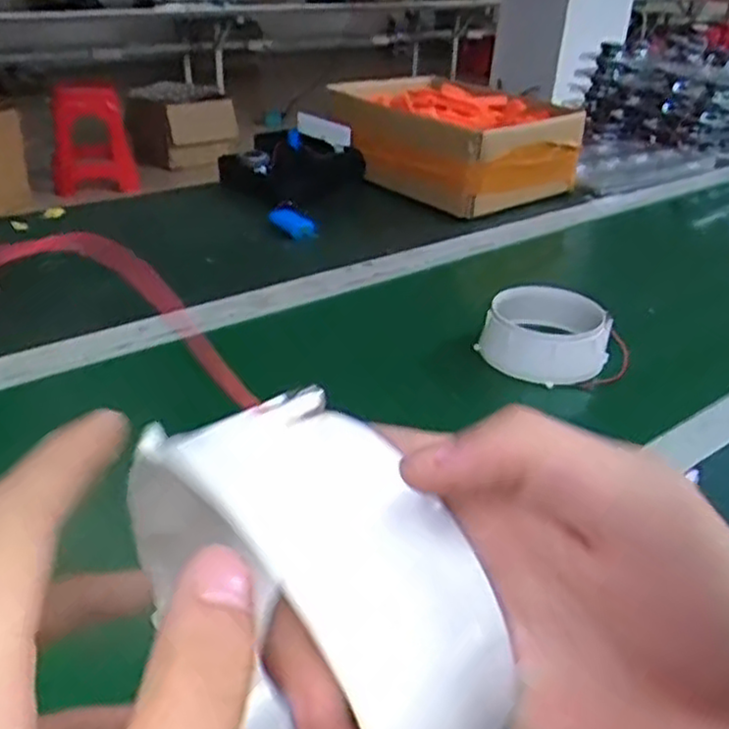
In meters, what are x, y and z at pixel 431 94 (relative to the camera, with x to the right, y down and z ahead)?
(0.109, -0.442, 1.200)

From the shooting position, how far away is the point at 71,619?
20.0 cm

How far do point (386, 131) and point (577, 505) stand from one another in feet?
3.384

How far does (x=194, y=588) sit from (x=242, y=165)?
1.062 metres

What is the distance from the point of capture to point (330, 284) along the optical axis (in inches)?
35.13

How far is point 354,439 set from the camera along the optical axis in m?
0.202

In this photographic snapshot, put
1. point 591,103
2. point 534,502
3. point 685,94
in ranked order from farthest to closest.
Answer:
point 591,103 → point 685,94 → point 534,502

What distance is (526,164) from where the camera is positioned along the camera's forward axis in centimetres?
107.1

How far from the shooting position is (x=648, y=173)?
3.956ft

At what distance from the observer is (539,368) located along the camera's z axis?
70.2cm

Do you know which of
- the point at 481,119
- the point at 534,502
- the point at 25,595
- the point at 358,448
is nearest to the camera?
the point at 25,595

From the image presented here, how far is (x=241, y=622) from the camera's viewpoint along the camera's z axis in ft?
0.472

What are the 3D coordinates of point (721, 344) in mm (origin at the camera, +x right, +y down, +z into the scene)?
(626, -34, 1287)

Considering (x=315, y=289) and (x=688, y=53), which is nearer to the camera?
(x=315, y=289)

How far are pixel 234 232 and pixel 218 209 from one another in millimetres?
42

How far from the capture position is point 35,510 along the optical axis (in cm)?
15.1

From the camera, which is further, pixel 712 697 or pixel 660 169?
pixel 660 169

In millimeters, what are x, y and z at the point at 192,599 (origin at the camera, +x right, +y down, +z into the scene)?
(-34, 46, 144)

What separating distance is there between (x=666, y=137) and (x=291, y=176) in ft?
2.496

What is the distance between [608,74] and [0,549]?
1.582m

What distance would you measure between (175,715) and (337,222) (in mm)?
1072

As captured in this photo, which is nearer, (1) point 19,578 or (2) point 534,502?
(1) point 19,578

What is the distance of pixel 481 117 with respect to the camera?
3.690 ft
